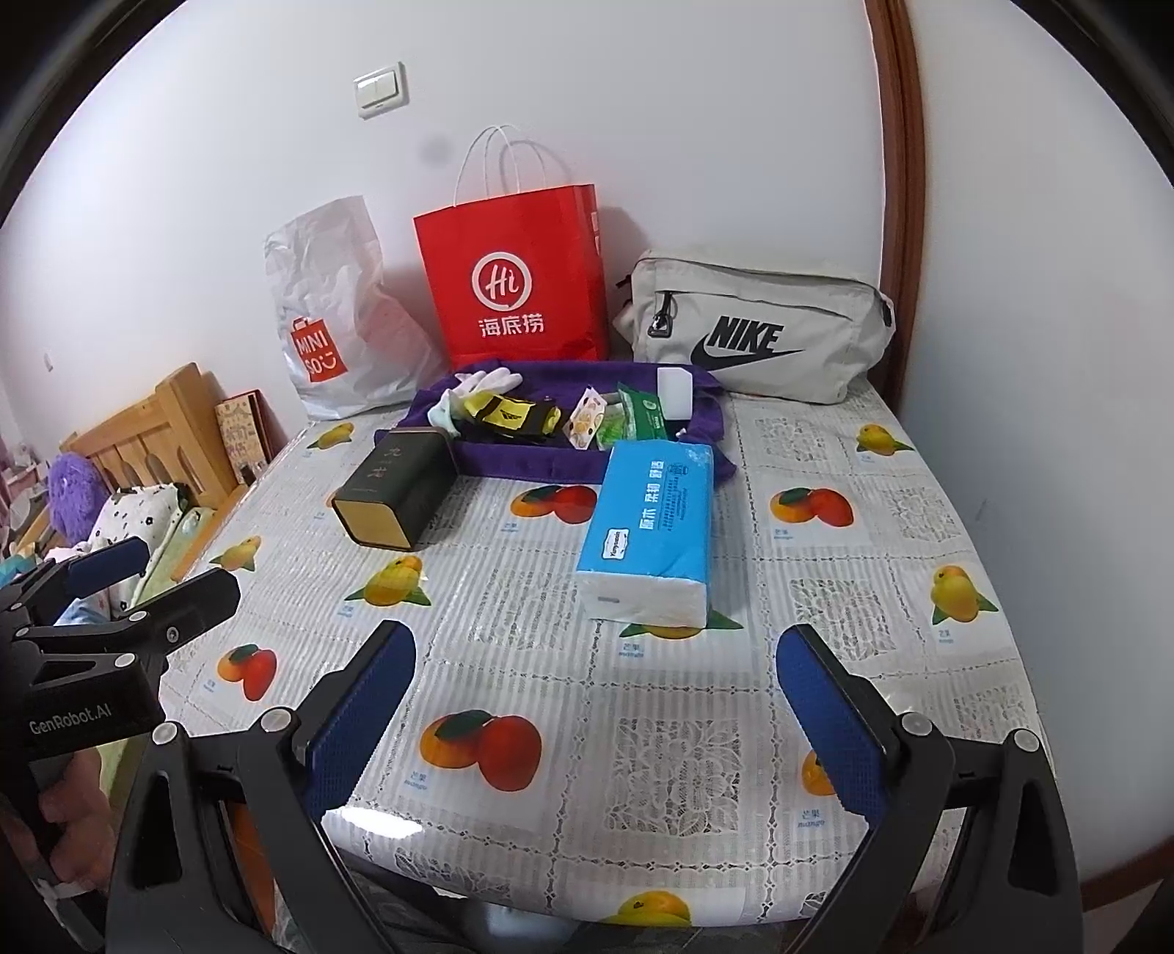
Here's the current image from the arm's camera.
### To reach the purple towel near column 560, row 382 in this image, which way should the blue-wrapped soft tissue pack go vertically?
up

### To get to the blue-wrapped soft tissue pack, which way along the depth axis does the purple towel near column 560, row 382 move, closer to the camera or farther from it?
closer

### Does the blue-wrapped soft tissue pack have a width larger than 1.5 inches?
yes

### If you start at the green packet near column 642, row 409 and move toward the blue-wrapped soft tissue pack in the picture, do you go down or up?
down

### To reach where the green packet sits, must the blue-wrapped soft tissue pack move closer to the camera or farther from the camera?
farther

